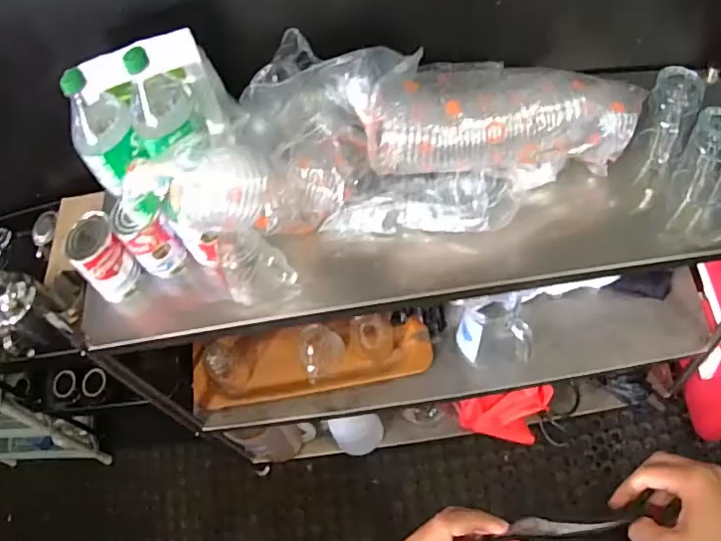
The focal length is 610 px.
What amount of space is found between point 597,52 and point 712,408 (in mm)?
775

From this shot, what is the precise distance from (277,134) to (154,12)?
0.865ft

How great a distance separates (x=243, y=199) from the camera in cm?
66.2

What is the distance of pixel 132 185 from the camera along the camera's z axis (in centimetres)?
67.4

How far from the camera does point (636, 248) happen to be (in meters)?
0.73

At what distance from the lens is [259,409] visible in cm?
110.7

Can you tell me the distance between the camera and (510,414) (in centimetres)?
112.8

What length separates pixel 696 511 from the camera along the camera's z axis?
323 mm

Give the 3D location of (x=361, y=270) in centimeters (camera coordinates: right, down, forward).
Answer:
(0.1, 0.0, 78.2)

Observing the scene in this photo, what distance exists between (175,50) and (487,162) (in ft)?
1.31

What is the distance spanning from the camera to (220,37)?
2.569 feet

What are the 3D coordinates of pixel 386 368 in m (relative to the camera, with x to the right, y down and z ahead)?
(0.044, 0.172, 1.073)

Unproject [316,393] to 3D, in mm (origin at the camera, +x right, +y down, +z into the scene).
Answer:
(-83, 221, 1097)

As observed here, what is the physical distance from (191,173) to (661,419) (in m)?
1.16

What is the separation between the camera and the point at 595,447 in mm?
1282

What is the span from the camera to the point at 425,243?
77.9 cm

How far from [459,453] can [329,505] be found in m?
0.33
